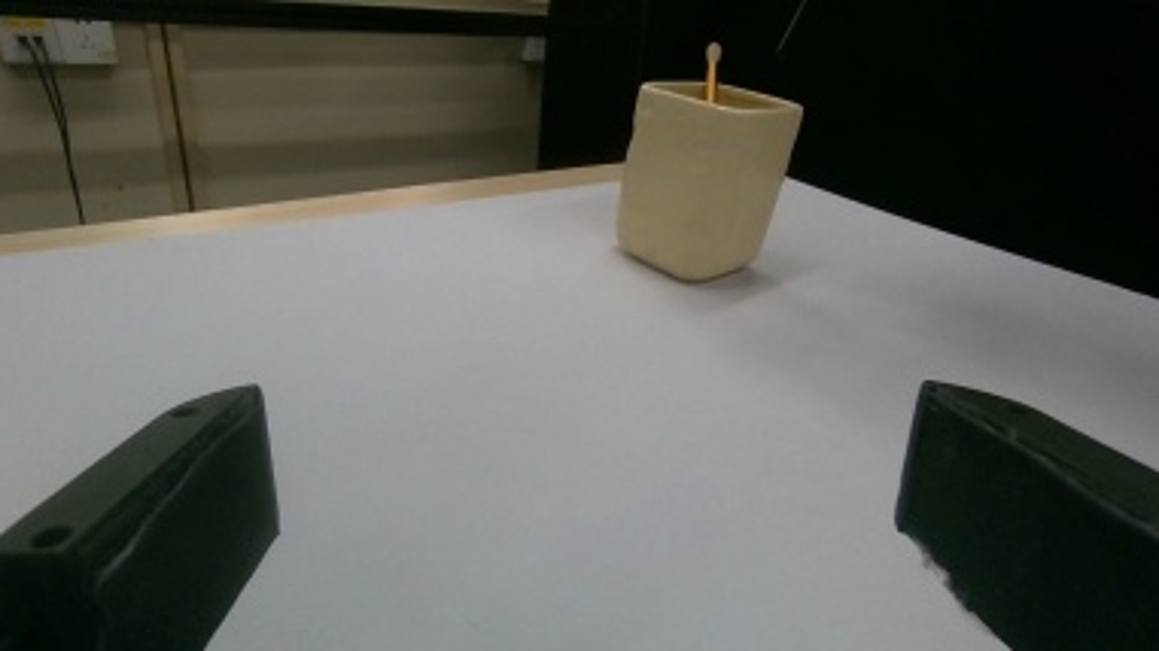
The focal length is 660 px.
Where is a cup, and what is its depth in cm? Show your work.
Position in the image: (710, 150)
Edge pixels: (624, 166), (777, 197)
Apparent span = sqrt((777 - 624)^2 + (197 - 166)^2) = 156 px
True span: about 9.8 cm
Depth = focal length * true span / apparent span = 660 * 9.8 / 156 = 41.5 cm
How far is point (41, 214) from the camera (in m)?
1.240
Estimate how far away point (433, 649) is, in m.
0.186
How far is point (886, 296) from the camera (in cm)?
44.8
